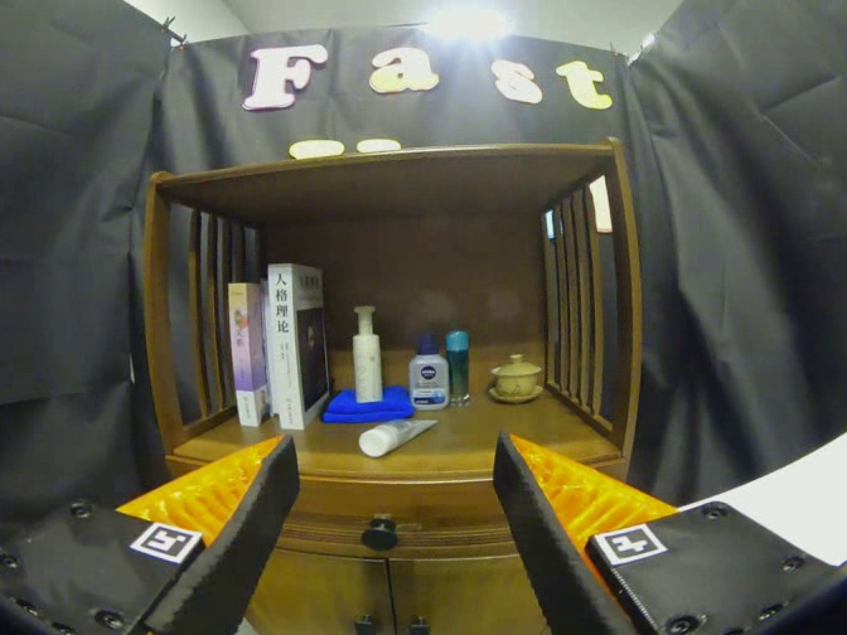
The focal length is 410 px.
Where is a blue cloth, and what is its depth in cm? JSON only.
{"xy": [393, 408], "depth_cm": 58.2}
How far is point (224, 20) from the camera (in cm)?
211.6
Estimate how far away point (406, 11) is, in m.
2.390
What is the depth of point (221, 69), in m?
1.189
